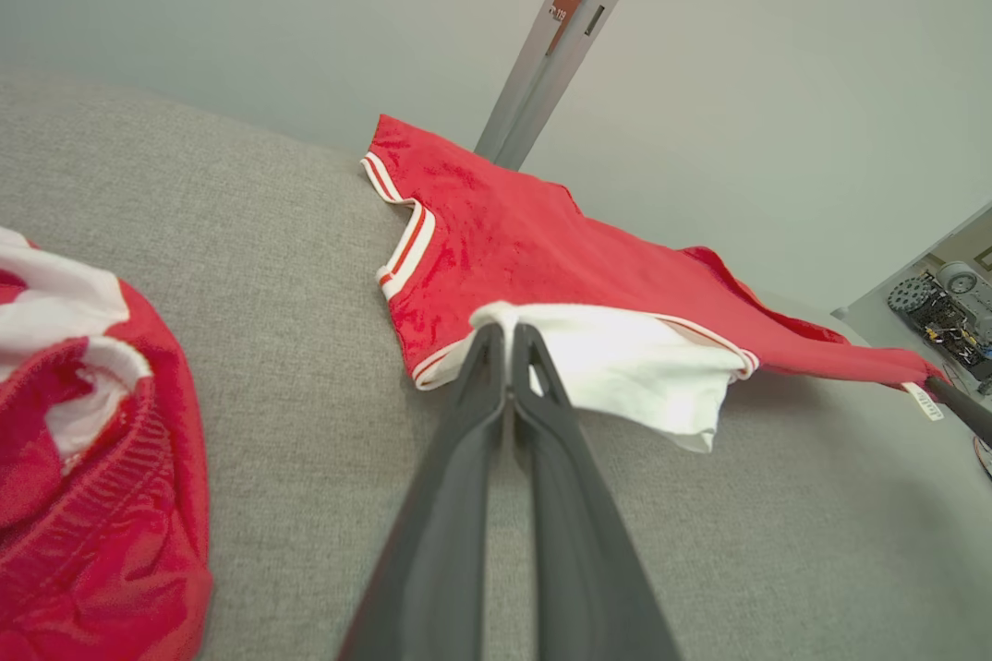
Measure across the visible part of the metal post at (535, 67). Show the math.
True size ~ 7.8 cm
Edge pixels: (518, 57), (567, 86)
Size in the image = sqrt((567 - 518)**2 + (86 - 57)**2) = 57 px
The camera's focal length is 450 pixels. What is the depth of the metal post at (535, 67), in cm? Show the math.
Depth = focal length * true size / size in the image = 450 * 7.8 / 57 = 61.6 cm
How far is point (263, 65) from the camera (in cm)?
52.4
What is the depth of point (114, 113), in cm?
26.3
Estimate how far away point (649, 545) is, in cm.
21.8
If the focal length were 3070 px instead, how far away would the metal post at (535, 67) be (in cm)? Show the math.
Depth = focal length * true size / size in the image = 3070 * 7.8 / 57 = 420.1 cm
